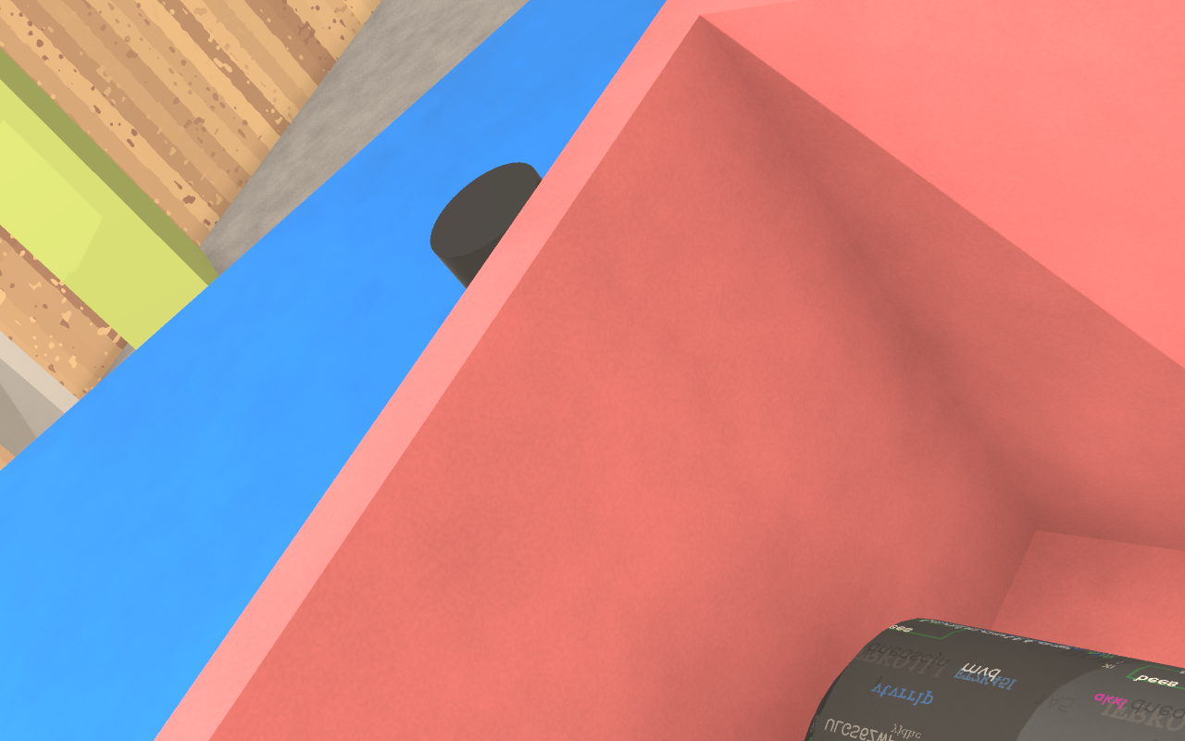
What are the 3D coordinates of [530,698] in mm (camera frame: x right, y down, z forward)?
(-11, 57, 276)

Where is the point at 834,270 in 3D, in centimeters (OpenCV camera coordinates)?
(5.0, -2.1, 32.9)

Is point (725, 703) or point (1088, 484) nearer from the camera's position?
point (725, 703)

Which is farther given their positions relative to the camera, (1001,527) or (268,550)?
(268,550)

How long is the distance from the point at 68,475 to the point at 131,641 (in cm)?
14.9

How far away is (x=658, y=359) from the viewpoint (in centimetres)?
29.4

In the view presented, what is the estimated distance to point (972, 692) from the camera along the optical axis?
0.940ft

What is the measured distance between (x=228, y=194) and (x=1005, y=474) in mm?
3017

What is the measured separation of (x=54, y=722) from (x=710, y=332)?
38.7 cm

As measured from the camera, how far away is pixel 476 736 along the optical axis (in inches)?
10.57

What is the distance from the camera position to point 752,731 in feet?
1.046

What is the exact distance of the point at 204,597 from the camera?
23.12 inches

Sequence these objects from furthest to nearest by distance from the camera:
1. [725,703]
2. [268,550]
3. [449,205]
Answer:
[268,550] > [449,205] > [725,703]

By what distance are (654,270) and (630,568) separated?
55 mm

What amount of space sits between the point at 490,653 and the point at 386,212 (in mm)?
468

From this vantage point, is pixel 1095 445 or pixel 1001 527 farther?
pixel 1001 527

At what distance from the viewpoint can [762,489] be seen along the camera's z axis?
0.317 meters

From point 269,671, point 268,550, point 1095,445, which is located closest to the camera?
point 269,671

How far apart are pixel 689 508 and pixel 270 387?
1.300 ft

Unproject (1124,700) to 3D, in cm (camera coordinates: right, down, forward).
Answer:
(9.1, 5.6, 27.1)

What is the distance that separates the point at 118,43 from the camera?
120.78 inches

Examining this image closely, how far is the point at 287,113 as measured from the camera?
3356 millimetres

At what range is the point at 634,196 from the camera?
28.8 cm
